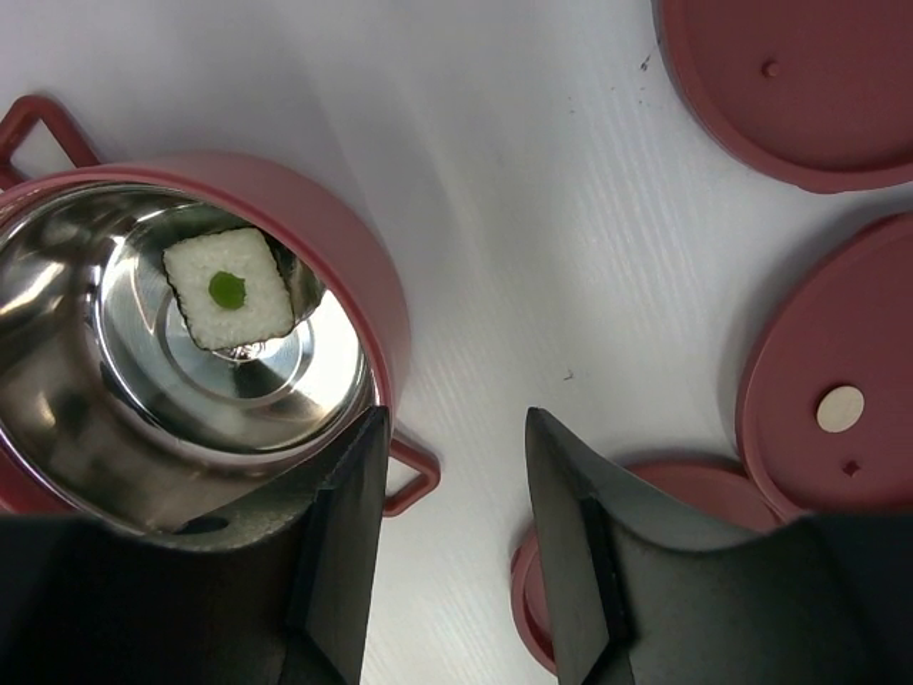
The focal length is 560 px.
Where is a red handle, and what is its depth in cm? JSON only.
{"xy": [30, 110], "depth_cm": 19.7}
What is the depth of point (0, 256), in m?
0.166
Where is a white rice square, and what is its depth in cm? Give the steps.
Position in the image: (238, 253)
Opposite edges: (210, 234), (246, 343)
Apparent span = sqrt((246 - 210)^2 + (343 - 234)^2) = 115 px
Real span ≈ 4.0 cm
Depth = focal length * real span / apparent span = 560 * 4.0 / 115 = 19.5 cm
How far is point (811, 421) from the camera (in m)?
0.233
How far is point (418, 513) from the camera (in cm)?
26.7
